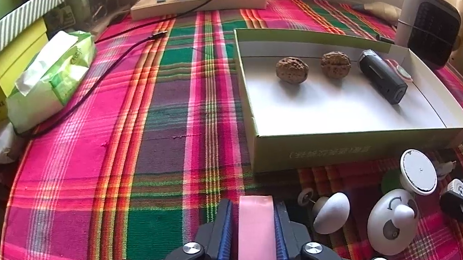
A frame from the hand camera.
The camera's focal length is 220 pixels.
Query: Of the green-sided box located at (322, 121) and the plaid cloth located at (125, 181), which is a longer way from the camera?
Result: The green-sided box.
Query: How wide is the walnut located at (291, 69), for grasping purposes (inches)?
Result: ~1.2 inches.
Query: The plaid cloth located at (125, 181) and the walnut located at (291, 69): distance (inches)?
Result: ~6.3 inches.
Query: The walnut located at (291, 69) — depth (inches)?
Result: ~7.2 inches.
